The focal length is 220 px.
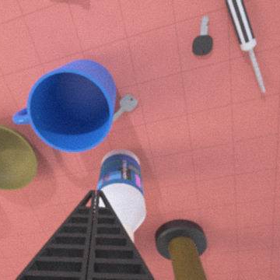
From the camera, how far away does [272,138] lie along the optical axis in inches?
13.50

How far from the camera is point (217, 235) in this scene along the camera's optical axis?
0.422 meters

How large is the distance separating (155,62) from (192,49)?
1.77 inches

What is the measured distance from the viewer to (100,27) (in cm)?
26.0

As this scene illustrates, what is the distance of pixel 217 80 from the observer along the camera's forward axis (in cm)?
30.1

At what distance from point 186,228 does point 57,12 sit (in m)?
0.377

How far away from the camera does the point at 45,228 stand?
1.297ft

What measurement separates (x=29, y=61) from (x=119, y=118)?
0.473 ft

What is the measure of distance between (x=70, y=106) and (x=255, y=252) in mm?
430

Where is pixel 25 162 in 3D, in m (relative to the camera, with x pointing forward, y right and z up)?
(0.326, -0.187, -0.036)

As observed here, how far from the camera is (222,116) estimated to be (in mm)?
323

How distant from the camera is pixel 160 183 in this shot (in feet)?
1.198

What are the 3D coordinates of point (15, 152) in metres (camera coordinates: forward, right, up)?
(0.317, -0.200, -0.019)

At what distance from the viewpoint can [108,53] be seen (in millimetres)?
273

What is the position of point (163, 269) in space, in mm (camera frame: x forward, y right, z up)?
(459, 46, -267)

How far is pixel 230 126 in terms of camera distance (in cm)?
33.0
